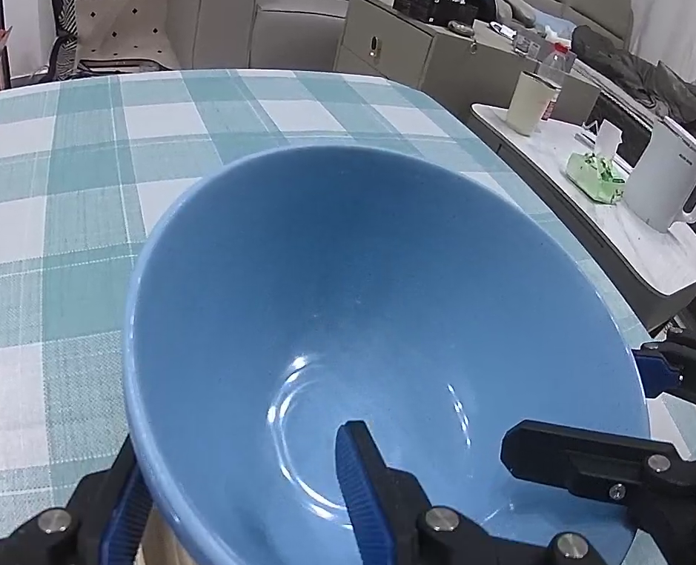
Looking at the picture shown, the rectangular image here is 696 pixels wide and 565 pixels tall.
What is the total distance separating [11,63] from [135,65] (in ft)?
1.635

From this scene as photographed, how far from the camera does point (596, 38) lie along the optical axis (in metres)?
1.982

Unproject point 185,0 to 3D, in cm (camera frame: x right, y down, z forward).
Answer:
(-51.6, -102.6, 132.3)

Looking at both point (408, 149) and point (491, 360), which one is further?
point (408, 149)

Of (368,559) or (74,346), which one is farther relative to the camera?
(74,346)

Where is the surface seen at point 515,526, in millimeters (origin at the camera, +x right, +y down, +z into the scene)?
(66, 86, 142)

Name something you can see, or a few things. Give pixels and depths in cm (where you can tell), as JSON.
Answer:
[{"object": "green tissue pack", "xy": [597, 171], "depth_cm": 78.5}, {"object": "cup", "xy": [537, 101], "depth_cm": 87.1}, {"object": "large blue bowl", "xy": [367, 282], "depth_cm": 19.4}, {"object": "white kettle", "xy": [671, 186]}, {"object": "low side table", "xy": [648, 267]}]

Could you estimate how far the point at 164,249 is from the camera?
4.53 inches

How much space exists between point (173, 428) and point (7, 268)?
0.230 m

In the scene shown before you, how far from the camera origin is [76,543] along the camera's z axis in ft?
0.198

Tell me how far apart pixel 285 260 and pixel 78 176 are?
0.840 feet

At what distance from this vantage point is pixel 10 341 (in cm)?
20.3

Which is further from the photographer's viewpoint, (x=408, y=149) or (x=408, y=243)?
(x=408, y=149)

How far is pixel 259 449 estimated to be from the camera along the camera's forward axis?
148mm

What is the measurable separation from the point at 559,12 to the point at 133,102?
9.899ft

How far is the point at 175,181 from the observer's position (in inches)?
13.45

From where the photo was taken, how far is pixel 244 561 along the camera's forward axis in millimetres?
72

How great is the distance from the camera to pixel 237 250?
149mm
